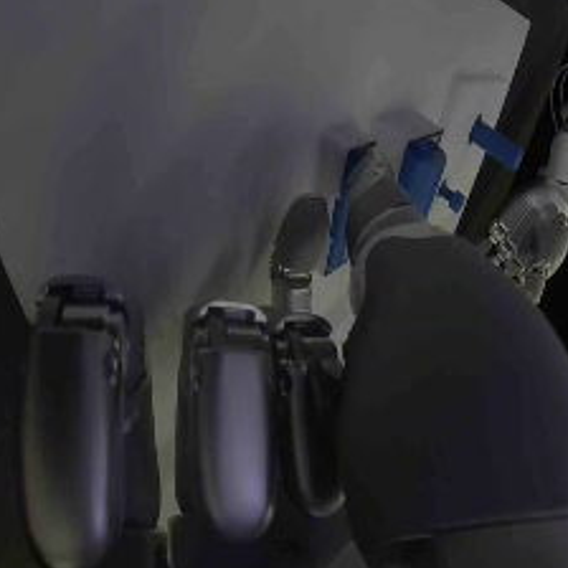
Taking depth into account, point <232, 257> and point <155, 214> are 4 cm apart.
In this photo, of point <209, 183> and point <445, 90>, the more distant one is point <445, 90>.
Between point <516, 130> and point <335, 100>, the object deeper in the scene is point <516, 130>.
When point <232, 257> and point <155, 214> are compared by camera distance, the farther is point <232, 257>.
